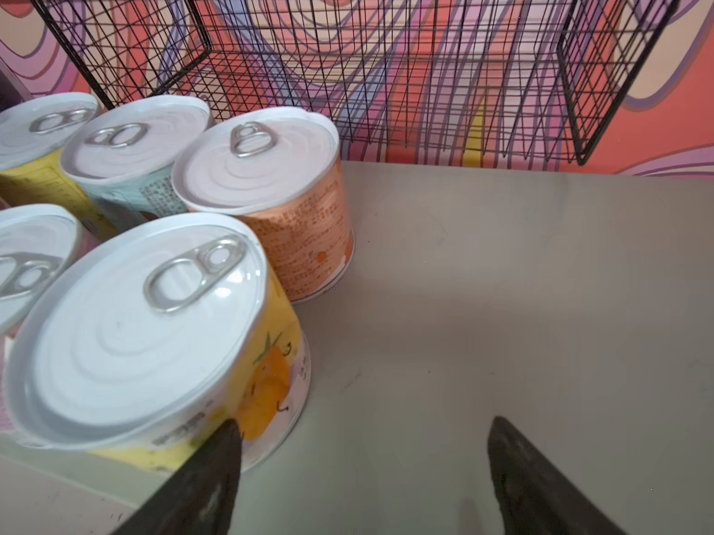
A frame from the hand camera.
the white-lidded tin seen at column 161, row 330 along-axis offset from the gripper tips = 0.4 inches.
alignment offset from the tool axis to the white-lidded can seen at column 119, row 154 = 4.7 inches to the left, 2.4 inches up.
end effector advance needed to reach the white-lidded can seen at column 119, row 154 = 4.0 inches.
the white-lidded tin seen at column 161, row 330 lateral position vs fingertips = 2.2 inches to the left.
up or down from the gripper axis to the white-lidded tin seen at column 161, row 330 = Up.
